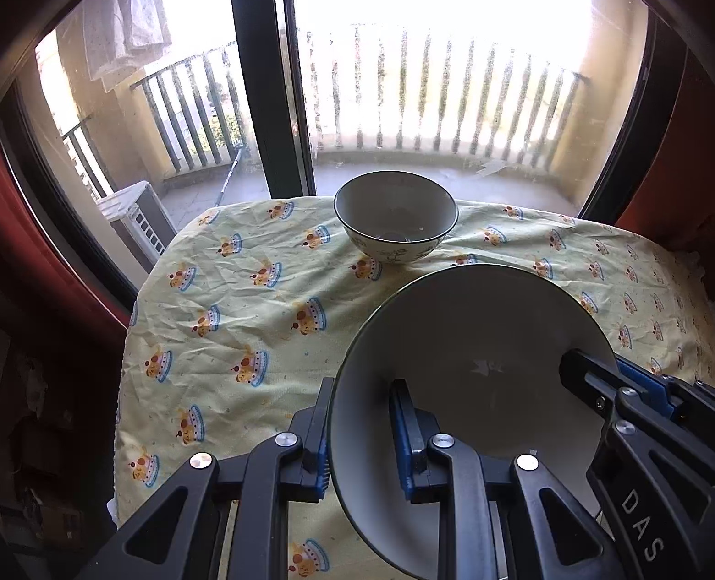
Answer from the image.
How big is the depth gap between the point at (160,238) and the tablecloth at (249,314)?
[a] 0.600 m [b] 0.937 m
[b]
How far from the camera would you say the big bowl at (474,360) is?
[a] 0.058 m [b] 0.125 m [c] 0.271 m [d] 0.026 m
[b]
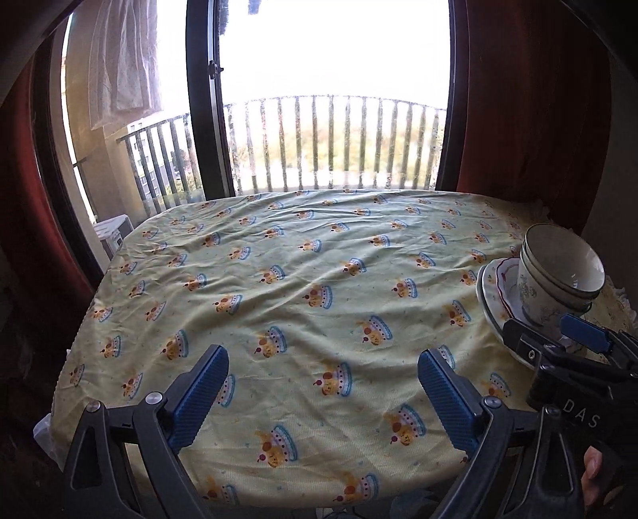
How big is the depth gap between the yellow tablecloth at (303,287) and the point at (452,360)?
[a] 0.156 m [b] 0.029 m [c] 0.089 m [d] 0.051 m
[c]
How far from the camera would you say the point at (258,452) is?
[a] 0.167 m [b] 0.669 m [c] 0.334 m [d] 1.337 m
[a]
